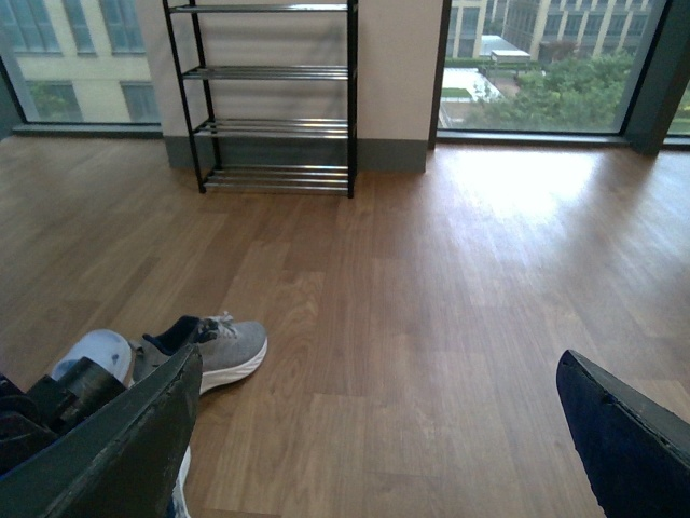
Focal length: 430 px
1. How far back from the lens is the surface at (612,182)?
roughly 143.2 cm
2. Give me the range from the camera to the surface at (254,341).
roughly 71.6 cm
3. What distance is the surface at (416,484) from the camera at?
roughly 56.9 cm
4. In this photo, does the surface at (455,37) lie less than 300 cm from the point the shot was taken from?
yes
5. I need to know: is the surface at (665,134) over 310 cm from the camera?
no
